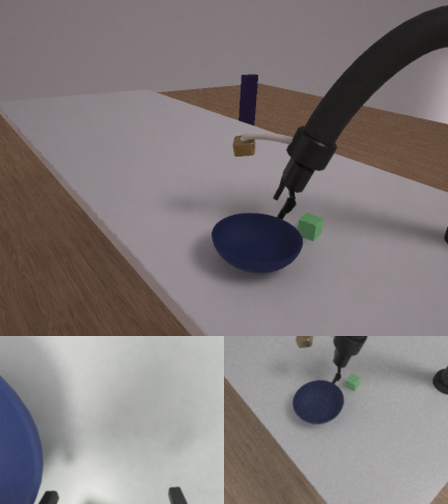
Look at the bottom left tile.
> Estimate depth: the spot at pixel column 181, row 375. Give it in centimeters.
Around 13.0 centimeters.
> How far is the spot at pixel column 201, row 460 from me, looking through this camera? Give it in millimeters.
Around 136 millimeters.
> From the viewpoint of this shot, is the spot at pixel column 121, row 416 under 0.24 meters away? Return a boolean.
True
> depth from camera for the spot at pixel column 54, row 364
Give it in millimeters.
Looks like 134 millimeters.
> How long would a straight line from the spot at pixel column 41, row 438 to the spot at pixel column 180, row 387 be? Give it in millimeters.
Approximately 123 millimeters.
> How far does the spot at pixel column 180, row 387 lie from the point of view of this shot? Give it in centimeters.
Roughly 13.1 centimeters.
